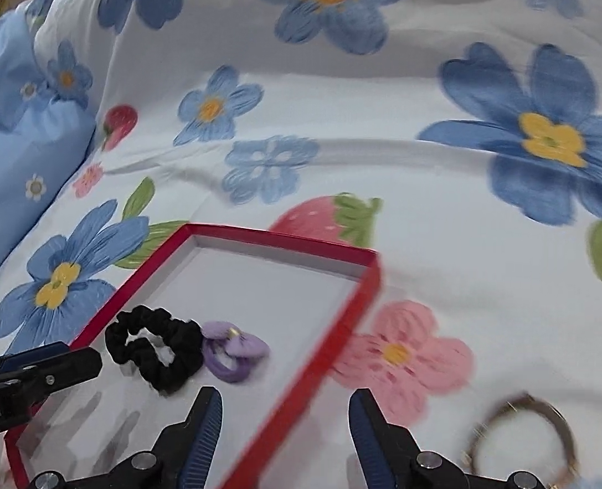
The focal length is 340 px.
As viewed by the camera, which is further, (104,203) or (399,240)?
(104,203)

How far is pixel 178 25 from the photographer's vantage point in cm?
40.6

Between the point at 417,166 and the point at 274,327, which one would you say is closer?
the point at 274,327

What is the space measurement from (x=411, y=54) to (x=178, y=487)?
0.43 metres

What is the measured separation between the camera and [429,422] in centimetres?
15.0

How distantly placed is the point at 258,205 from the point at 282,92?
0.17 metres

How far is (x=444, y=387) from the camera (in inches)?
6.36

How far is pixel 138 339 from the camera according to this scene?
0.23 metres

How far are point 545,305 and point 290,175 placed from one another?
0.27 m

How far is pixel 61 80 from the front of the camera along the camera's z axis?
1.822 ft

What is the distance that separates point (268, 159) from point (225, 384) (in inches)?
9.69

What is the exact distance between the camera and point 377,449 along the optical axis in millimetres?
78

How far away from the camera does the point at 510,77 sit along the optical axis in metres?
0.31

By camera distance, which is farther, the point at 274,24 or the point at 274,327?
the point at 274,24

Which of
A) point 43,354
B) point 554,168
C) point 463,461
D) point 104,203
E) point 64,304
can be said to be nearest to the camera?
point 463,461

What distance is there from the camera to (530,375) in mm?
148

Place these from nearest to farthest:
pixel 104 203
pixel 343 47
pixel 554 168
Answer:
pixel 554 168 < pixel 343 47 < pixel 104 203

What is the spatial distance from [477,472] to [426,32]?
16.24 inches

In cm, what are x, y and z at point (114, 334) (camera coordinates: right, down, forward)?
(-14.6, 6.5, 23.2)

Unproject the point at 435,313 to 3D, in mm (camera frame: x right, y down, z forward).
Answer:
(84, 40, 198)

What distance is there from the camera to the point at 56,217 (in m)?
0.49

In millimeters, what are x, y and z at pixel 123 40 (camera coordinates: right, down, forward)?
(-284, -363, 445)

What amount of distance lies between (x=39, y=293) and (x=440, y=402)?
1.545ft
